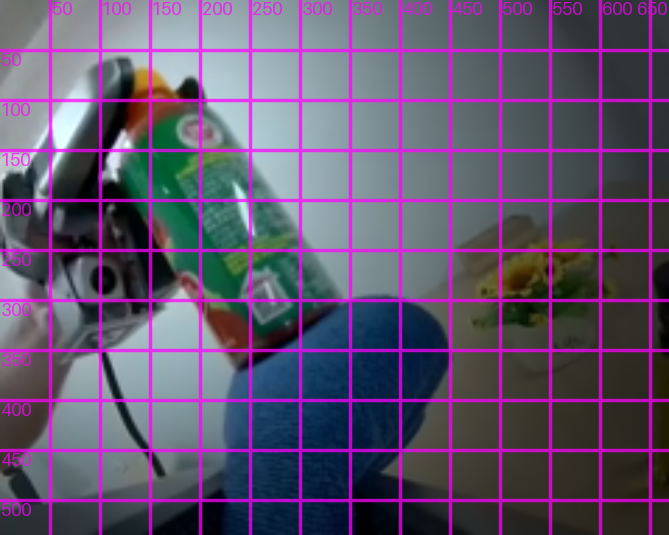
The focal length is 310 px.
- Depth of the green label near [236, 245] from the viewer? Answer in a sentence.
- Looking through the camera, the green label near [236, 245] is about 10.0 cm away.
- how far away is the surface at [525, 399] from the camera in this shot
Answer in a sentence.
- The camera sees the surface at [525, 399] at a depth of 38.0 cm.
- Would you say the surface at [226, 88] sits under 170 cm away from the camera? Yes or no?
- yes
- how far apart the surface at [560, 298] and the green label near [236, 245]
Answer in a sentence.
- The actual distance between the surface at [560, 298] and the green label near [236, 245] is close to 42.6 cm.
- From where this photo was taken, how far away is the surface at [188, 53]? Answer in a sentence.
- Measured from the camera, the surface at [188, 53] is 93.5 cm away.
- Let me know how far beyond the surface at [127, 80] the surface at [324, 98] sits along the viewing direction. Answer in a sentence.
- The front-to-back separation from the surface at [127, 80] back to the surface at [324, 98] is 83.6 cm.
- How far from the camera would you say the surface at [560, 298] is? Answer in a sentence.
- The surface at [560, 298] has a depth from the camera of 36.6 cm.
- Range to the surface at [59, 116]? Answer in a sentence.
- The surface at [59, 116] has a depth from the camera of 11.0 cm.
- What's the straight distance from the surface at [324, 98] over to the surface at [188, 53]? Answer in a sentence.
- The straight-line distance between the surface at [324, 98] and the surface at [188, 53] is 52.8 cm.
